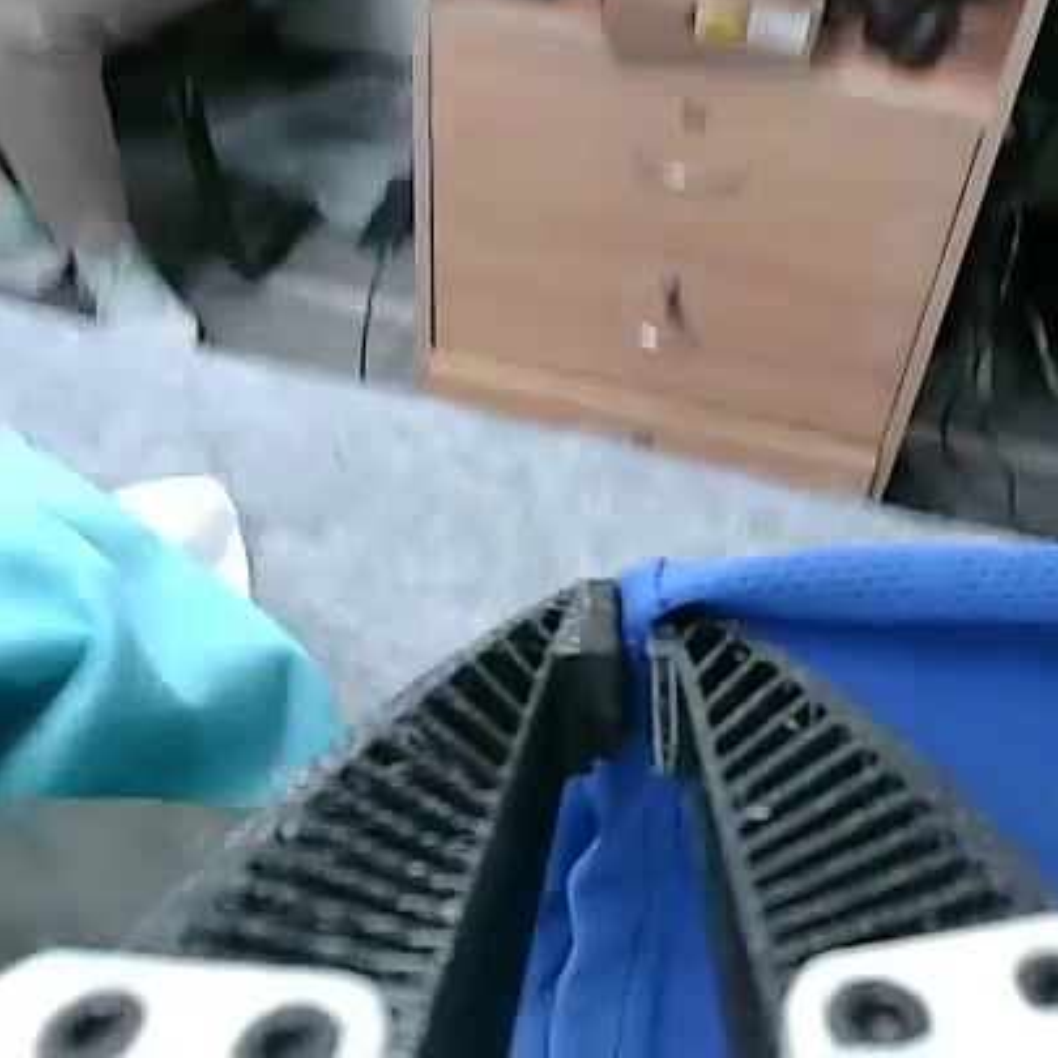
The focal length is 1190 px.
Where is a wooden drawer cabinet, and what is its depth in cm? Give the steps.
Position in the image: (706, 197)
Endpoints: (421, 150), (993, 150)
Size in the image = 993 - 421 = 572 px
Actual size ~ 49.9 cm
Distance from the camera = focal length * actual size / size in the image = 1190 * 49.9 / 572 = 103.8 cm
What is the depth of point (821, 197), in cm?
101.6
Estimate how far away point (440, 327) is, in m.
1.20
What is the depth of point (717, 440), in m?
1.19
